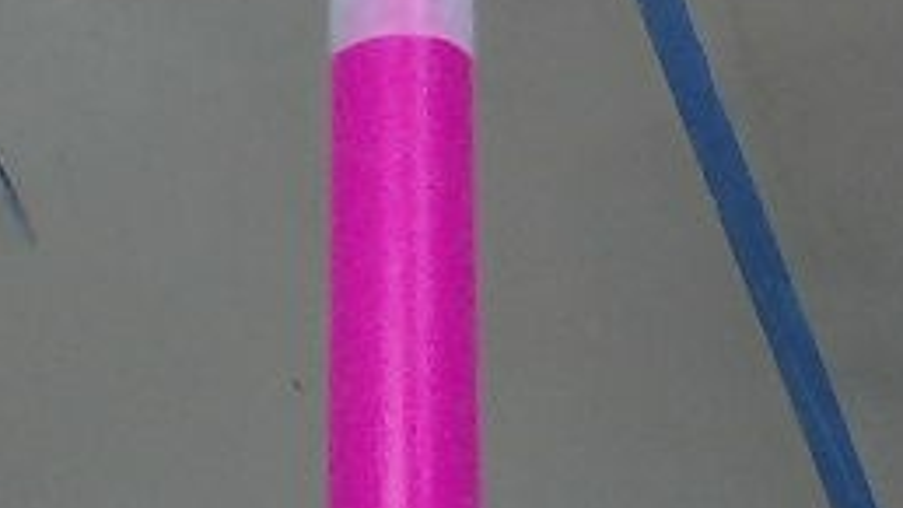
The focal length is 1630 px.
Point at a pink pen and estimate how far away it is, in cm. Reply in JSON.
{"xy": [404, 285], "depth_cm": 16.3}
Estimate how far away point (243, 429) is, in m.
0.387
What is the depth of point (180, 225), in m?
0.378
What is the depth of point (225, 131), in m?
0.374
